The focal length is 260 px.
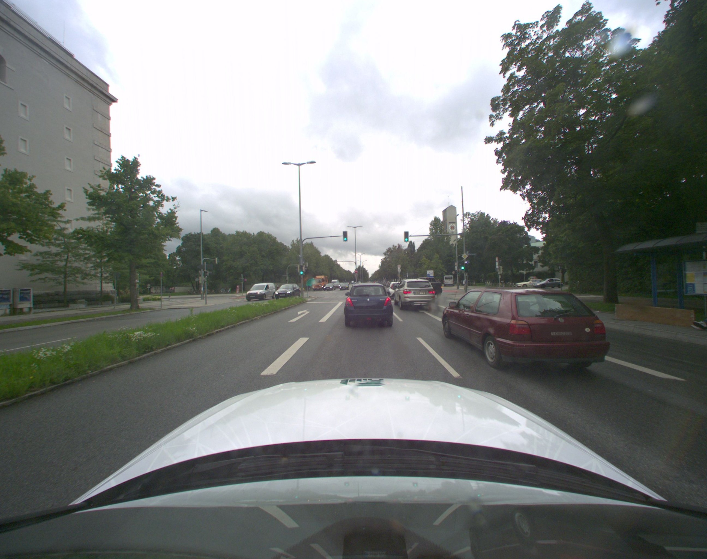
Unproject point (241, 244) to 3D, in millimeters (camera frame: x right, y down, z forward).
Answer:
(-26744, -7597, 60300)

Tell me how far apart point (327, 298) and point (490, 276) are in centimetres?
6131

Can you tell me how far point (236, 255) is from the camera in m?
63.5

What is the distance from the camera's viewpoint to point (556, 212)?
12378mm

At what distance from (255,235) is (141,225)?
48.3 metres

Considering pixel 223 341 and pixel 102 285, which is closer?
pixel 223 341

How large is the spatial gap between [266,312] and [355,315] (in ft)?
19.3

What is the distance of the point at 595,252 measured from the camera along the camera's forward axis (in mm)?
19110

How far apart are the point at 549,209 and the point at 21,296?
104ft

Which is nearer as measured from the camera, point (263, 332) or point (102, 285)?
point (263, 332)

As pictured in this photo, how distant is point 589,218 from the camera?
15252 millimetres

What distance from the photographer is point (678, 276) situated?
854cm

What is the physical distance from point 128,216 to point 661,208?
33.6m

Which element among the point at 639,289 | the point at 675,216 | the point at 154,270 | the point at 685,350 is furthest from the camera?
the point at 154,270

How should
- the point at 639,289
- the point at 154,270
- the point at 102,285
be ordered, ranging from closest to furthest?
the point at 639,289 < the point at 102,285 < the point at 154,270

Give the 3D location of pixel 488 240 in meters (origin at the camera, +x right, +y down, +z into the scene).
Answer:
(27.93, -7.86, 56.75)

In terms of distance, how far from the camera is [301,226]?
2450 cm

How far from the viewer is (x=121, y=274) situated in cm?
2395

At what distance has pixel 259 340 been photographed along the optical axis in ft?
23.0

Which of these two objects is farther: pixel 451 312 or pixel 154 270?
pixel 154 270

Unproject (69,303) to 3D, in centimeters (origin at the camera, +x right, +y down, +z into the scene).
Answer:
(-2544, 227, 2332)

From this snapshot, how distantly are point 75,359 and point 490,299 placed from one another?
25.4ft

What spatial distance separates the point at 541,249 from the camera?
57350 mm
